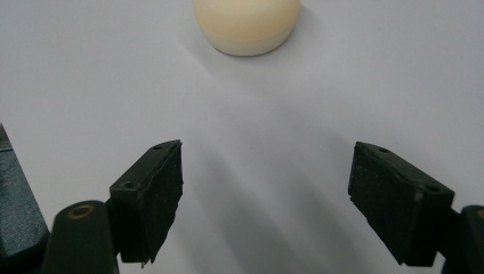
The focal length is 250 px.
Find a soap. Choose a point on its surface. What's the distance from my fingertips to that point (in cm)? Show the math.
Where the fingertips would meet: at (261, 151), depth ≈ 11.2 cm
Soap: at (245, 26), depth ≈ 13.6 cm
Ahead = object depth − fingertip depth = 13.6 − 11.2 = 2.4 cm
Right of the fingertips ≈ -0.6 cm
Down from the fingertips ≈ -6.7 cm
Total distance = √(ahead² + right² + down²) = √(2.4² + (-0.6)² + (-6.7)²) = 7.1 cm
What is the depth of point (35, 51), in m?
0.178
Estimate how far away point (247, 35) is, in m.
0.140
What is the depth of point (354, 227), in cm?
11.6
